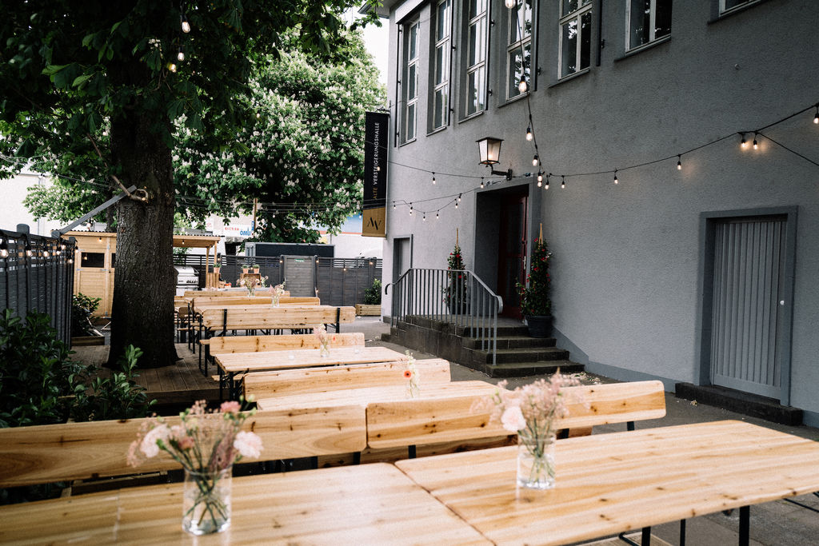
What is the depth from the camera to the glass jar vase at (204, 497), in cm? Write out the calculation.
Edges: (206, 473), (206, 534)
Actual size parallel to the image plane ≈ 16.5 cm
Size in pixels = 534 - 473 = 61 px
Focal length ≈ 580 px
Distance = focal length × actual size / size in pixels = 580 × 16.5 / 61 = 156.9 cm
